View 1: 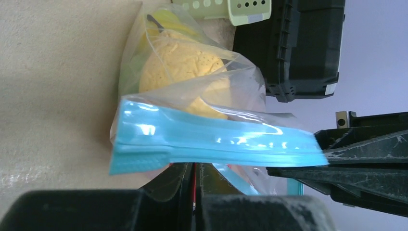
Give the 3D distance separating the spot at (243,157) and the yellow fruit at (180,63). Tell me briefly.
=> Around 100 mm, point to point.
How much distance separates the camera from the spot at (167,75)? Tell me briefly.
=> About 161 mm from the camera.
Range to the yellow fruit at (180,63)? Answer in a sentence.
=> It's about 168 mm away.
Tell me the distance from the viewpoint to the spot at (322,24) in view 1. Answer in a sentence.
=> It's about 379 mm away.
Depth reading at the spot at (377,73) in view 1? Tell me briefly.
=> About 628 mm from the camera.
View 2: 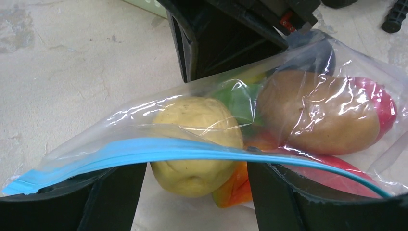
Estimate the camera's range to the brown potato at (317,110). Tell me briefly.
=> Roughly 174 mm.
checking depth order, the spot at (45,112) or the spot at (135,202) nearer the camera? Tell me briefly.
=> The spot at (135,202), by the look of it.
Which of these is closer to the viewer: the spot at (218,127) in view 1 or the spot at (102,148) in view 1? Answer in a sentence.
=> That's the spot at (218,127) in view 1.
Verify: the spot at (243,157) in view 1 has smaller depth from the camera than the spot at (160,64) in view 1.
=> Yes.
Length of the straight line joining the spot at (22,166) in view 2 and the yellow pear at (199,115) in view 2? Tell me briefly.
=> Just about 194 mm.
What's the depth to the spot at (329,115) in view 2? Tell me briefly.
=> Somewhere near 174 mm.
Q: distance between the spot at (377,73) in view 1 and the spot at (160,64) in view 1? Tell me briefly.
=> Somewhere around 731 mm.
